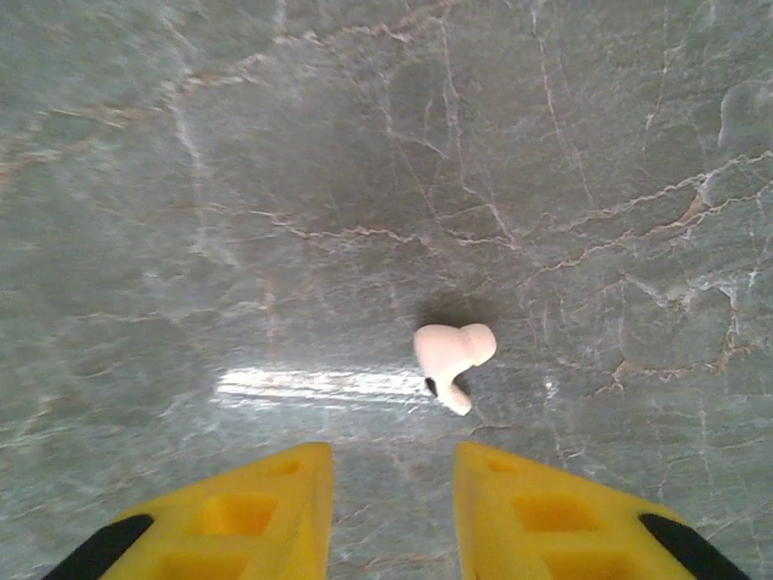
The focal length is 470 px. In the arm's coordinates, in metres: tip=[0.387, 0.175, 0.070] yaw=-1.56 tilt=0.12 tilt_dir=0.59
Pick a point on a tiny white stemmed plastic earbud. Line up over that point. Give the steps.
Tiny white stemmed plastic earbud: at (447, 349)
Spot straight below the gripper: (404, 342)
Offset right in the picture ≈ 0.012 m
Offset up in the picture ≈ 0.005 m
Picture right, in the arm's axes = (cos(yaw), sin(yaw)) = (cos(-1.56), sin(-1.56)) = (0.011, -1.000)
Picture up, in the arm's axes = (-sin(yaw), cos(yaw)) = (1.000, 0.011)
Move = offset right × picture right + offset up × picture up = 0.012 × (0.011, -1.000) + 0.005 × (1.000, 0.011) = (0.005, -0.012) m
Target = tip + move = (0.387, 0.175) + (0.005, -0.012) = (0.392, 0.163) m
Distance to move = √(0.005² + (-0.012)²) = 0.013 m
Lined up to begin with (within 0.02 m)? 0.013 < 0.02, so yes
